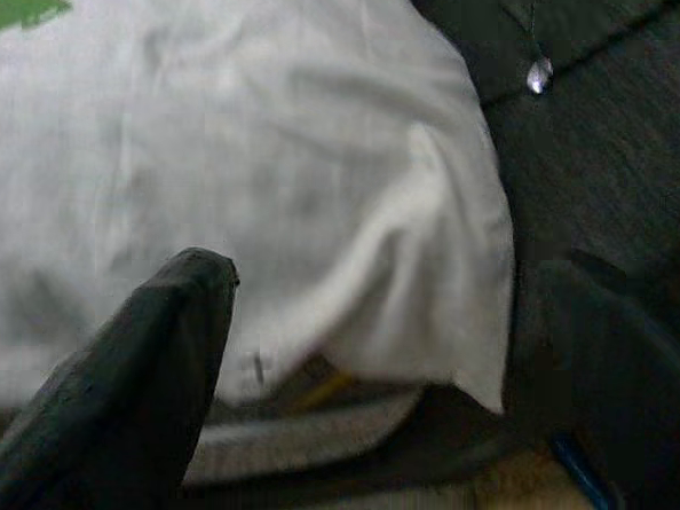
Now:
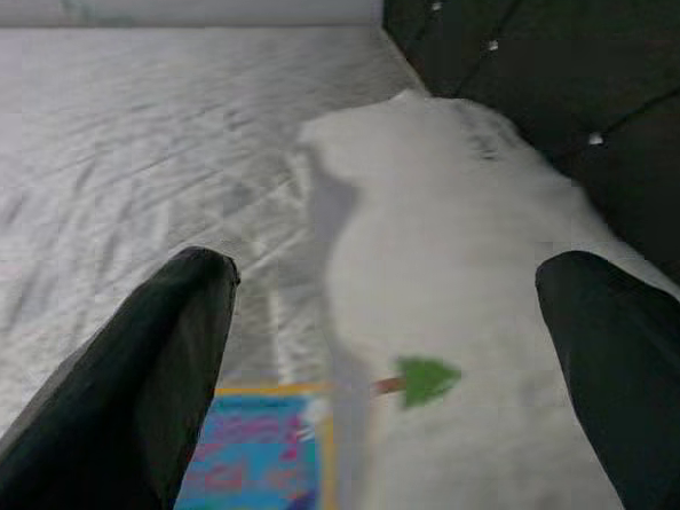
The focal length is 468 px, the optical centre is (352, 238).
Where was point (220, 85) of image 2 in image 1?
out of view
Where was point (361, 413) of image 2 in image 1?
out of view
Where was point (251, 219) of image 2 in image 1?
out of view
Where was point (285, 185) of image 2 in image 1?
out of view
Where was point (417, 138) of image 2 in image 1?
out of view
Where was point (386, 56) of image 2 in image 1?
out of view
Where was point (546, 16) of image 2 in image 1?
out of view
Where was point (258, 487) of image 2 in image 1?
out of view
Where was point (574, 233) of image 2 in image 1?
out of view
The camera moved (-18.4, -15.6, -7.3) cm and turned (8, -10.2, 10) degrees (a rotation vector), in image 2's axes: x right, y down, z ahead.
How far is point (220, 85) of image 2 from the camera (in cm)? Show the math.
Match in image 1: out of view, so can't triangulate
Depth by eye ≈ 101.4 cm
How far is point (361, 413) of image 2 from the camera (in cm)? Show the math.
Match in image 1: out of view, so can't triangulate
Depth by eye ≈ 34.6 cm
